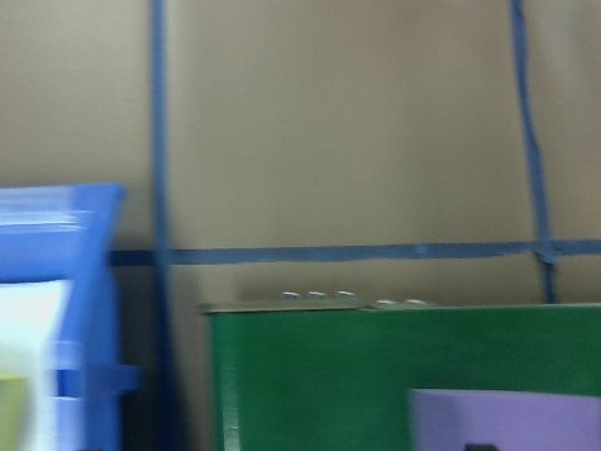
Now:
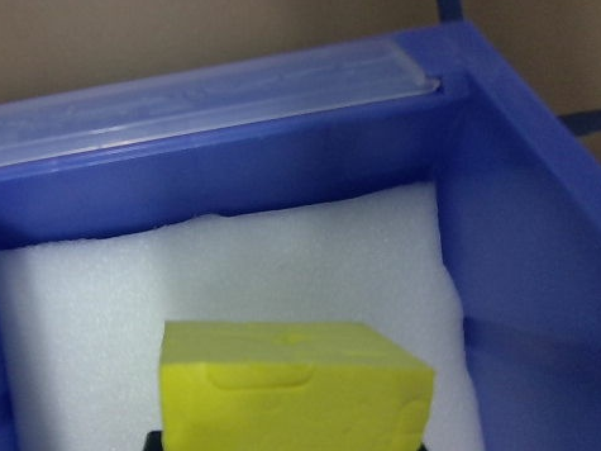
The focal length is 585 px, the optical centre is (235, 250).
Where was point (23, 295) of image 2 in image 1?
out of view
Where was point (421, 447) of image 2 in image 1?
on the gripper
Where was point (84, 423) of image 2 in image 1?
out of view
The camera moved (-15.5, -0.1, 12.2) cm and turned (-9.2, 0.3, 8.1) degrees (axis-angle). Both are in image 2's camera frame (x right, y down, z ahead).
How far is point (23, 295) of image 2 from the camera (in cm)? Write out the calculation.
Match in image 1: out of view, so can't triangulate
Depth ≈ 22.3 cm
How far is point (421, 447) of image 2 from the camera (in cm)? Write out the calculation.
Match in image 1: it moves with the camera, so can't triangulate
Depth ≈ 13.9 cm
